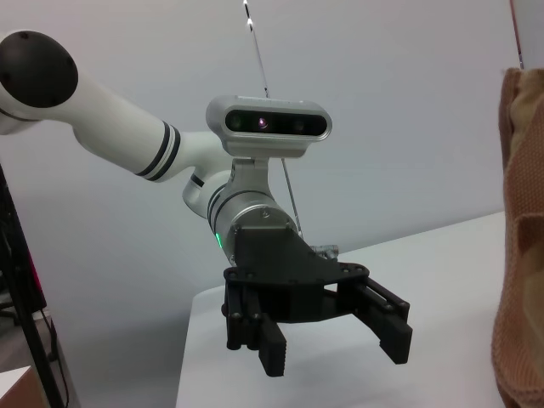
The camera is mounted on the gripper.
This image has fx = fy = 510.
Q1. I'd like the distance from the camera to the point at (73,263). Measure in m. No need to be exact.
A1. Its depth is about 0.86 m.

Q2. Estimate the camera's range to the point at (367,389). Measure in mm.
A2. The depth is 492 mm.

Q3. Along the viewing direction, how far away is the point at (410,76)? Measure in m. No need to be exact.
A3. The depth is 0.81 m.

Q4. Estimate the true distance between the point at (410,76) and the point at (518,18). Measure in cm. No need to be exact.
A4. Roughly 19 cm.

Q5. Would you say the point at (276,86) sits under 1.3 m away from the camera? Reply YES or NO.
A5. YES.

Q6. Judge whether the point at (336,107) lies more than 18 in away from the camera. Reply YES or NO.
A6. YES.

